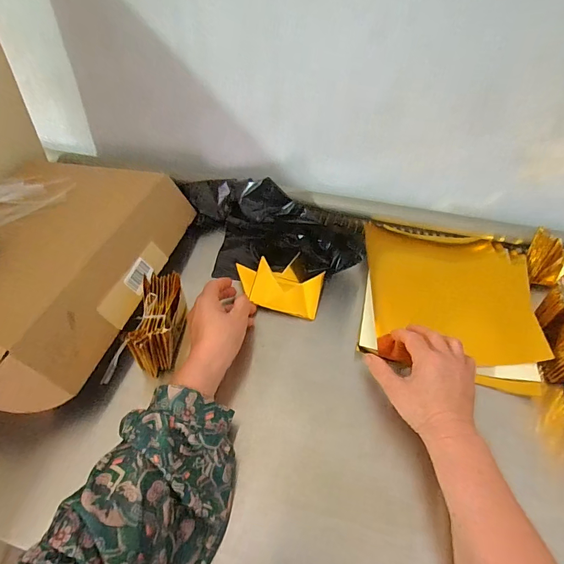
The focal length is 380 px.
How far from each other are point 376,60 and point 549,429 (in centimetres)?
52.9

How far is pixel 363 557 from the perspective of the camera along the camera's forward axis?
13.56 inches

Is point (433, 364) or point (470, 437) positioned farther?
point (433, 364)

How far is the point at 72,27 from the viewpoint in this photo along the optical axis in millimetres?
606

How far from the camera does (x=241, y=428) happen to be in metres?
0.45

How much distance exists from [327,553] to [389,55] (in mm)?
592

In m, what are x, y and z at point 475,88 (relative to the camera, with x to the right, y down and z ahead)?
(0.271, -0.271, 0.529)

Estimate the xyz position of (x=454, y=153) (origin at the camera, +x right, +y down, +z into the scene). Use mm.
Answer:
(268, -199, 588)

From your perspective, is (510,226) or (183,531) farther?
(510,226)

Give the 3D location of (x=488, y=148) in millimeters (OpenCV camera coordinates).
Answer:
(311, -201, 569)

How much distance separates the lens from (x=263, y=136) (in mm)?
647

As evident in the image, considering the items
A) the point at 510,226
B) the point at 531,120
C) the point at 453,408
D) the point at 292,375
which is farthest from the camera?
the point at 510,226

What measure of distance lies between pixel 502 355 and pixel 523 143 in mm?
310

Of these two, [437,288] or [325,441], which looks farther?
[437,288]

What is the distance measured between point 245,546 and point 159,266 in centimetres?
36.8

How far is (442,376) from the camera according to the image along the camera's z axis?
401 mm

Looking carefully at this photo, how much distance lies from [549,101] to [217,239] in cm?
51.6

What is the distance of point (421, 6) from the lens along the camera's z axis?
1.565ft

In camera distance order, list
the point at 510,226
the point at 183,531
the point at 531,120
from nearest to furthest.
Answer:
1. the point at 183,531
2. the point at 531,120
3. the point at 510,226

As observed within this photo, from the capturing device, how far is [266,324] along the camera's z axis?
533mm

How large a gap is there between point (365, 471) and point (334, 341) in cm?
19.1

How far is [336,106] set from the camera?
58.2 cm

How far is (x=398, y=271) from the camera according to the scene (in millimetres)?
632
